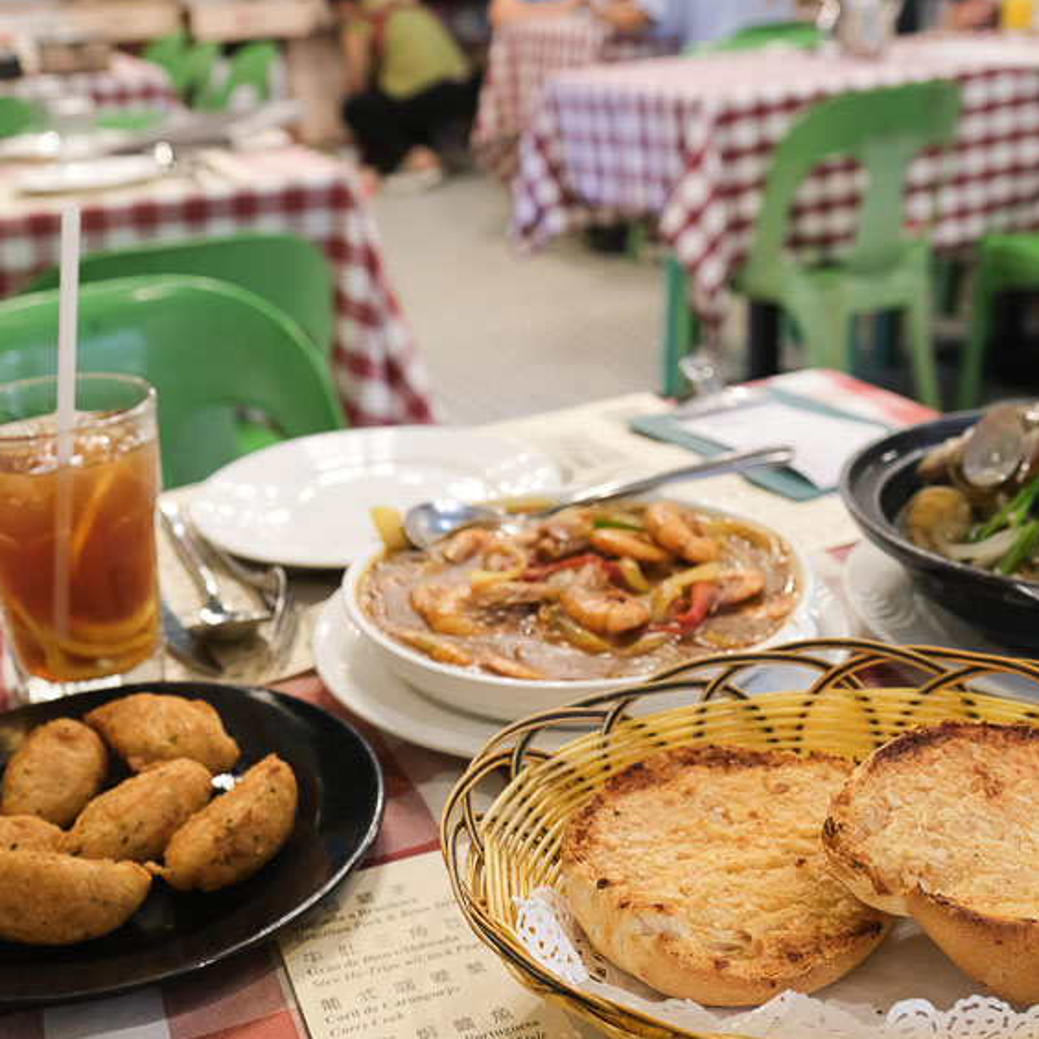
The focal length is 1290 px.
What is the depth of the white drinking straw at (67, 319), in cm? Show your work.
Opposite edges: (72, 205), (63, 465)
Actual size across the view ≈ 15.5 cm
Size in pixels = √((72 - 63)² + (465 - 205)²) = 260 px
Distance = focal length · actual size / size in pixels = 1290 · 15.5 / 260 = 76.9 cm
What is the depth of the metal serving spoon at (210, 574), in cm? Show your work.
Opposite edges: (160, 519), (284, 598)
Actual size across the view ≈ 9.9 cm
Size in pixels = √((284 - 160)² + (598 - 519)²) = 147 px
Distance = focal length · actual size / size in pixels = 1290 · 9.9 / 147 = 86.9 cm
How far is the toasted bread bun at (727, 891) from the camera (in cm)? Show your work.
Opposite edges: (573, 915), (891, 917)
Actual size across the view ≈ 13.3 cm
Size in pixels = √((891 - 573)² + (917 - 915)²) = 318 px
Distance = focal length · actual size / size in pixels = 1290 · 13.3 / 318 = 54.0 cm
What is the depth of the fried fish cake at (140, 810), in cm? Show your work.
Opposite edges: (72, 854), (211, 774)
Actual size across the view ≈ 7.8 cm
Size in pixels = √((211 - 72)² + (854 - 774)²) = 160 px
Distance = focal length · actual size / size in pixels = 1290 · 7.8 / 160 = 62.9 cm
